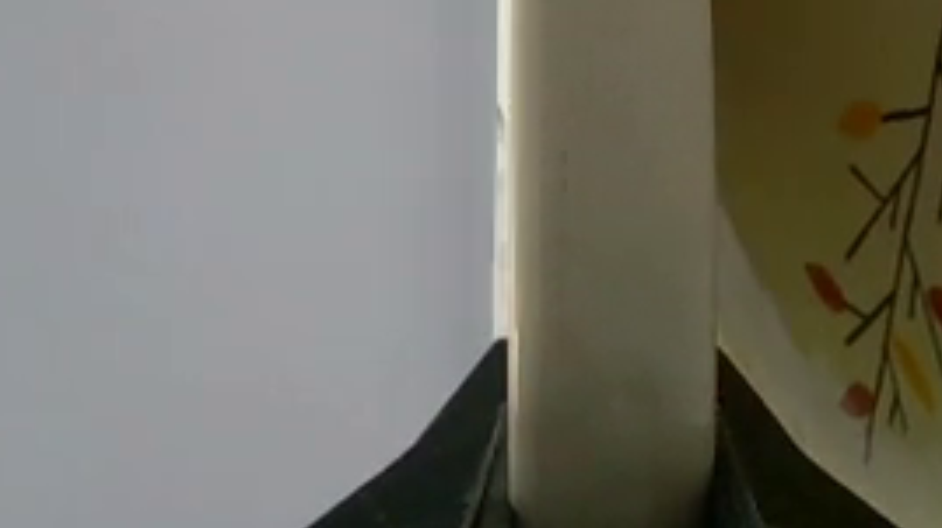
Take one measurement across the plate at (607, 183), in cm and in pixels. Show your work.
True span: about 1.5 cm
Edge pixels: (509, 145), (712, 143)
Span in pixels = sqrt((712 - 509)^2 + (145 - 143)^2) = 203 px
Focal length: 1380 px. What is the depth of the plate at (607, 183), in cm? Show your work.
Depth = focal length * true span / span in pixels = 1380 * 1.5 / 203 = 10.2 cm
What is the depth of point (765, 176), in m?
0.187
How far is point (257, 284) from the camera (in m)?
0.688
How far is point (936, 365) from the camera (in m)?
0.163
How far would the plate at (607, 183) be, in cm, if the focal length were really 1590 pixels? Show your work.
Depth = focal length * true span / span in pixels = 1590 * 1.5 / 203 = 11.7 cm
